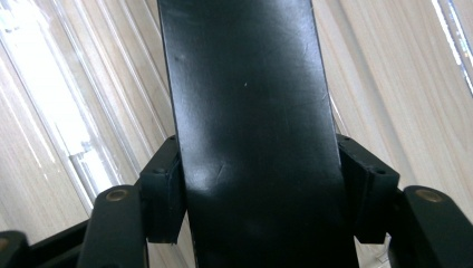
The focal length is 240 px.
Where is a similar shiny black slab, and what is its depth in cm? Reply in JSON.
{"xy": [264, 190], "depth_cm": 7.3}
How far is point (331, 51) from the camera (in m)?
0.154
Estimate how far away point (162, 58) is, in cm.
13.5
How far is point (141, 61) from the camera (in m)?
0.133
